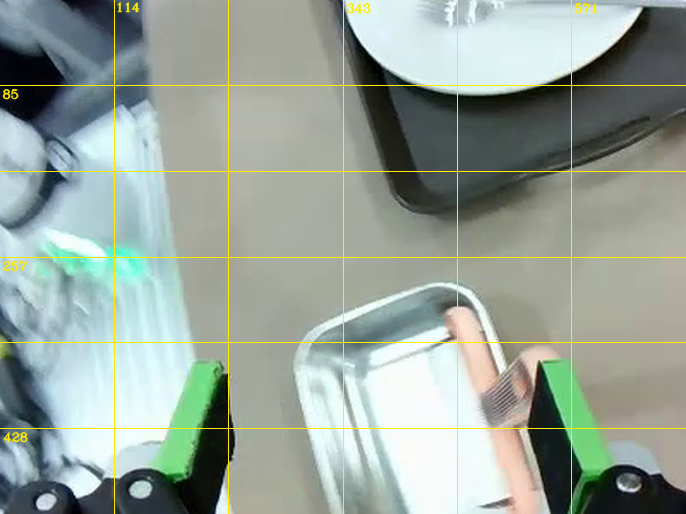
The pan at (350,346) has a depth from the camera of 42.1 cm.
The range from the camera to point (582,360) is 37.1 cm.
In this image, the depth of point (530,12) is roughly 42.6 cm.
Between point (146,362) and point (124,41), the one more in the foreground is point (146,362).
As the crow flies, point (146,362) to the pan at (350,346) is 37.8 cm.
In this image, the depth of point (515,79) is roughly 41.0 cm.
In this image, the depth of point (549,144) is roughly 40.9 cm.
